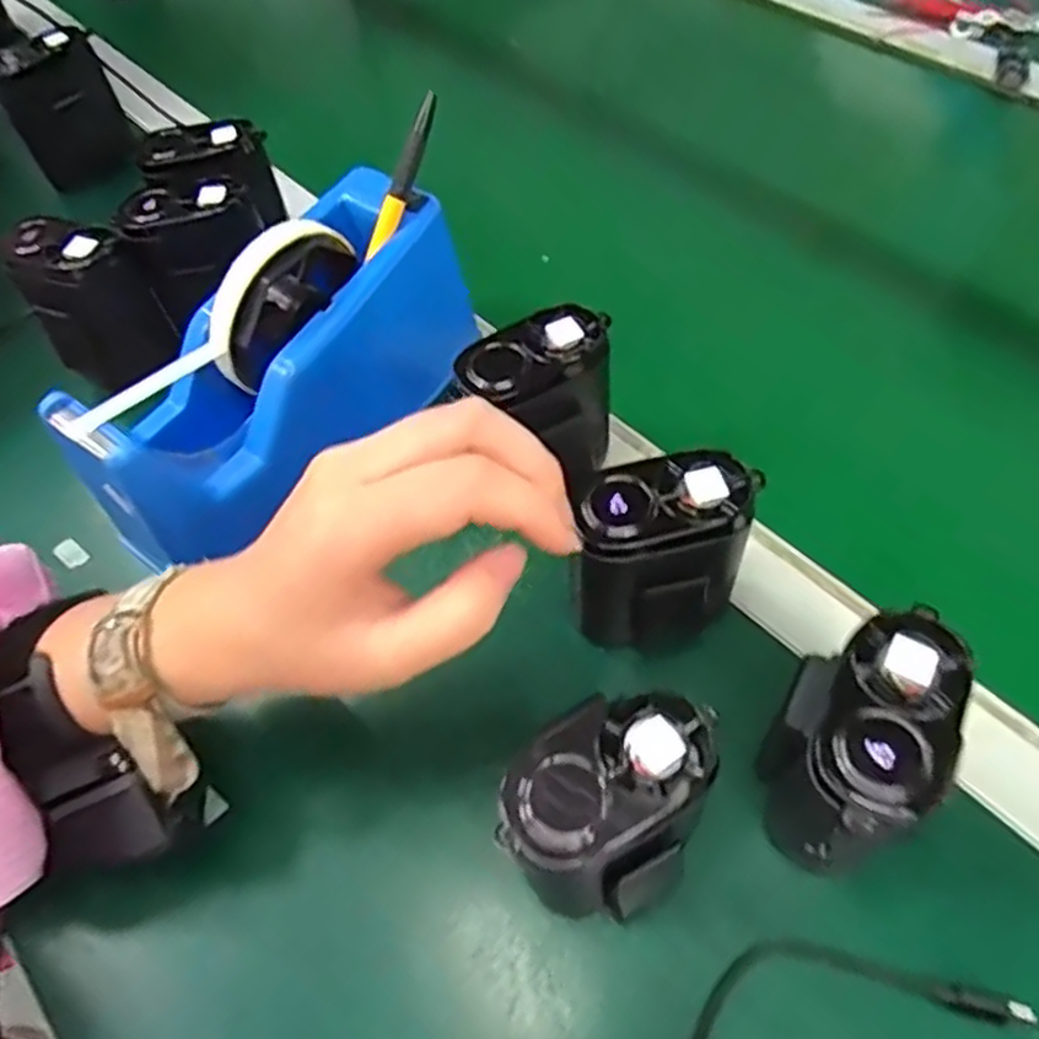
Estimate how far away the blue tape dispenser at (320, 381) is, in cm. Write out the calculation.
Opposite edges: (93, 498), (450, 235)
Physical span ~ 20.2 cm
Span in pixels = sqrt((450 - 93)**2 + (498 - 235)**2) = 443 px
Focal length ~ 810 px
Distance = focal length * physical span / span in pixels = 810 * 20.2 / 443 = 36.9 cm
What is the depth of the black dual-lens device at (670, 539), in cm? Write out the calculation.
Opposite edges: (666, 454), (666, 652)
Physical span ~ 7.8 cm
Span in pixels = 652 - 454 = 198 px
Distance = focal length * physical span / span in pixels = 810 * 7.8 / 198 = 31.9 cm
